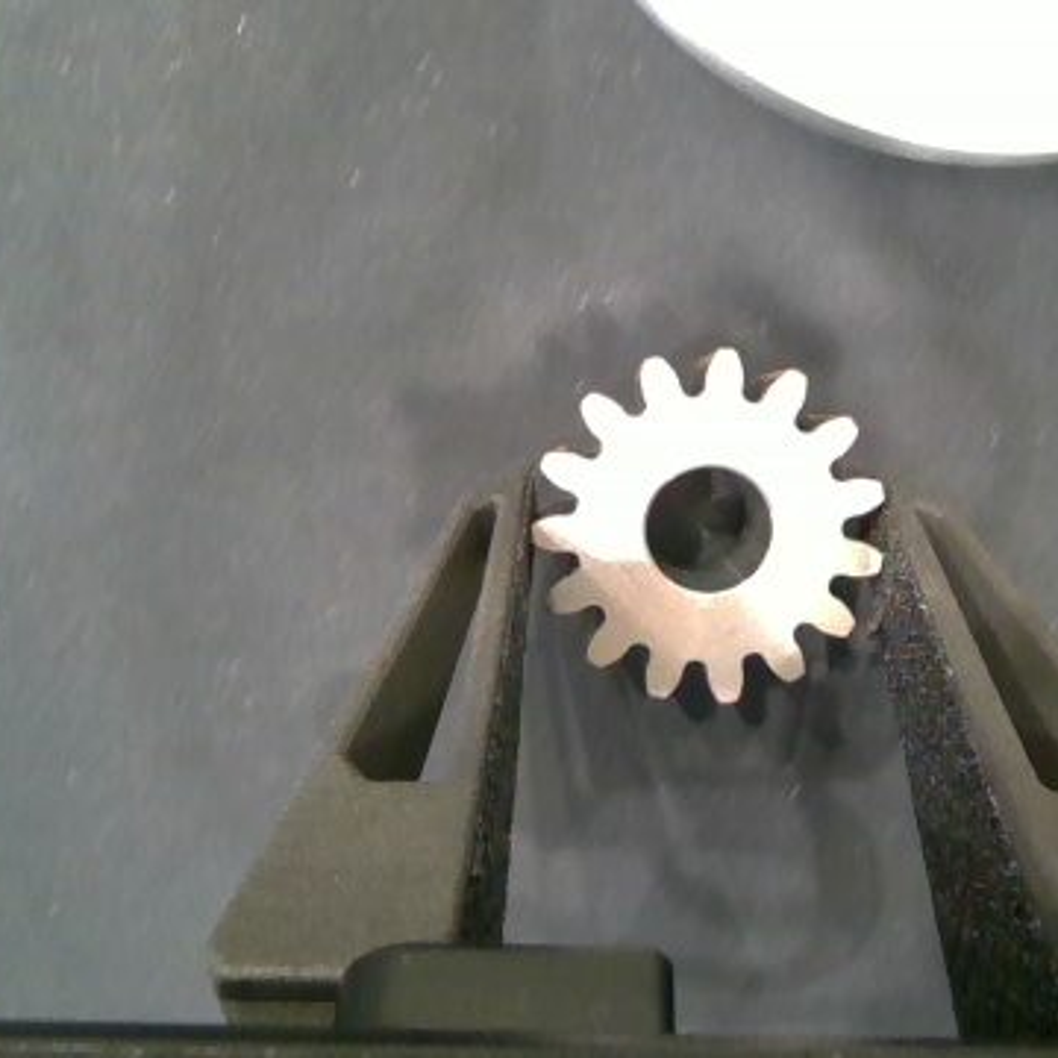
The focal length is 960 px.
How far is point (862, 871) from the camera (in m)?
0.145
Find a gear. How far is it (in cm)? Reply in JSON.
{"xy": [712, 612], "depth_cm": 12.0}
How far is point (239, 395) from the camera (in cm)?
13.2
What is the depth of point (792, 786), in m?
0.143
